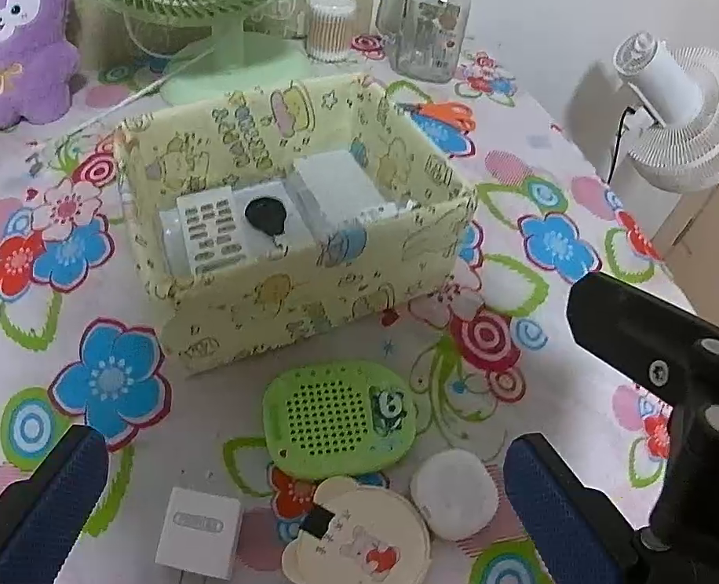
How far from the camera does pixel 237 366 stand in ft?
0.986

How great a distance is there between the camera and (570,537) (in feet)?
0.254

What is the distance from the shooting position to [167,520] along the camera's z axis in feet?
0.720

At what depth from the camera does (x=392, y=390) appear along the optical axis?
298mm

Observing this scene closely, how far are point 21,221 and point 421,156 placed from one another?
34.1 cm

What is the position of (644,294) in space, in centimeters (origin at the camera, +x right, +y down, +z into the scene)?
(6.4, 0.1, 9.4)

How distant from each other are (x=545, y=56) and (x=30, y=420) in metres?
0.874

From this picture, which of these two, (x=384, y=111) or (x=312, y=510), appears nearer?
(x=312, y=510)

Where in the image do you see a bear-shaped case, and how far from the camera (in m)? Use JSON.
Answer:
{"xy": [360, 549], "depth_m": 0.238}

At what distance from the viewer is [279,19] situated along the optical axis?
1.799ft

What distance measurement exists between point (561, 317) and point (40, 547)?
0.365m

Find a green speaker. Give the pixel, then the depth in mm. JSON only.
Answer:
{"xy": [337, 419], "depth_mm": 285}

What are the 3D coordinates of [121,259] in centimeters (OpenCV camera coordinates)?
(-18.1, -2.5, 33.6)

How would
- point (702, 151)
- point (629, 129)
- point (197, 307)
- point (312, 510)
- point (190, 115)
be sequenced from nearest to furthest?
1. point (197, 307)
2. point (312, 510)
3. point (190, 115)
4. point (702, 151)
5. point (629, 129)

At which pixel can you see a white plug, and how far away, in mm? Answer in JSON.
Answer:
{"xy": [199, 541], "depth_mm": 214}

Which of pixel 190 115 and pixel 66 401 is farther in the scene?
pixel 190 115

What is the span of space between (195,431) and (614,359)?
24.5cm

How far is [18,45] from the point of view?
0.353 meters

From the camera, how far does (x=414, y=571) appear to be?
23.4 centimetres

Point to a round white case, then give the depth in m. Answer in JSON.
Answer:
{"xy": [454, 494], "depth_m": 0.253}

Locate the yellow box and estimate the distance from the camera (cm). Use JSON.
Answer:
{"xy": [297, 246], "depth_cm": 23.6}

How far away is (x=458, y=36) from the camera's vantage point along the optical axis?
483 mm
